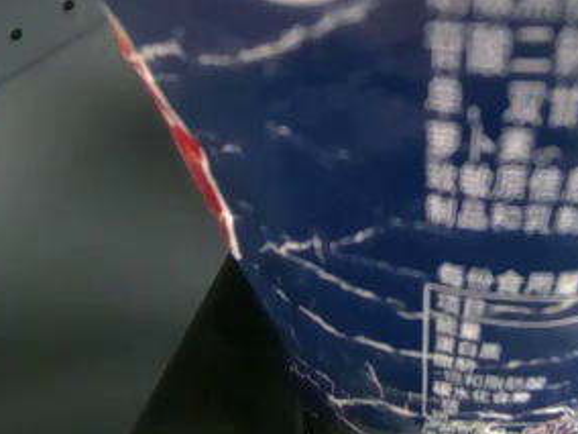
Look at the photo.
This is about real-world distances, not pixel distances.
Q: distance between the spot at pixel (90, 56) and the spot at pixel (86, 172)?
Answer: ~5.1 cm
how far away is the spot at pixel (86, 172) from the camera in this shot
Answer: ~30.4 cm
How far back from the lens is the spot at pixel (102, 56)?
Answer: ~30.9 cm
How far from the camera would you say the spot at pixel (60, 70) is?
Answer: ~30.1 cm
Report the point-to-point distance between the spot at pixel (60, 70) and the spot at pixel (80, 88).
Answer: ~1.1 cm
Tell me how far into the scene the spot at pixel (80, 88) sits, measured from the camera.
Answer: ~30.5 cm
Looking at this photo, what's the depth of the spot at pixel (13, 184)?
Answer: ~29.2 cm
